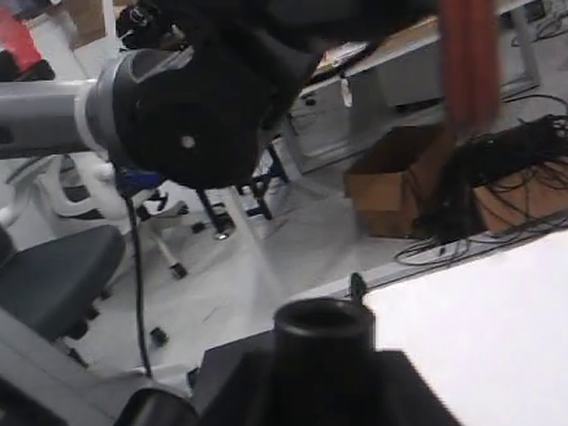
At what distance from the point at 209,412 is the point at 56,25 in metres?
3.639

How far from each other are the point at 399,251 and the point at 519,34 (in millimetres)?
1344

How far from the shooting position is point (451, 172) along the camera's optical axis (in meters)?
2.064

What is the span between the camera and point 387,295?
749 millimetres

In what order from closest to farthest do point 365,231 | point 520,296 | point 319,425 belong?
point 319,425 → point 520,296 → point 365,231

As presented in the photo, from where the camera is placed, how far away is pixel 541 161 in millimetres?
1847

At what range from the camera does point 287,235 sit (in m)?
2.635

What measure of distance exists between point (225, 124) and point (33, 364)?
0.302 m

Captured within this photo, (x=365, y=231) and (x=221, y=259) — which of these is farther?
(x=221, y=259)

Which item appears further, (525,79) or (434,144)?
(525,79)

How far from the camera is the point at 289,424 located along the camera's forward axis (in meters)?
0.104

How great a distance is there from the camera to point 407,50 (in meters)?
1.643

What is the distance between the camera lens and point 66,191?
268.1 centimetres

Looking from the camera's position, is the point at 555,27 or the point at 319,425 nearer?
the point at 319,425

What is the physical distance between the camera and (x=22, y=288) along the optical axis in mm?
1859

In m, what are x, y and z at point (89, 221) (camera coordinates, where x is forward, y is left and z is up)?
(2.687, 0.799, -0.035)

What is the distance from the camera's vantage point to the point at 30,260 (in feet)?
6.729

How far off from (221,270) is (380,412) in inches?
98.86

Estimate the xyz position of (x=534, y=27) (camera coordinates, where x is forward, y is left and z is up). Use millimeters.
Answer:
(3221, -1289, 952)

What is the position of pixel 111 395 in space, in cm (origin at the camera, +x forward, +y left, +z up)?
(47.8, 12.6, -13.4)

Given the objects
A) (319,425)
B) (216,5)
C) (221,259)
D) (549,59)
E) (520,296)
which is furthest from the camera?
(549,59)

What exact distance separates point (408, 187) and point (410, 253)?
0.224m

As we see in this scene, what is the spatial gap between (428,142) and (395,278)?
1.874 ft
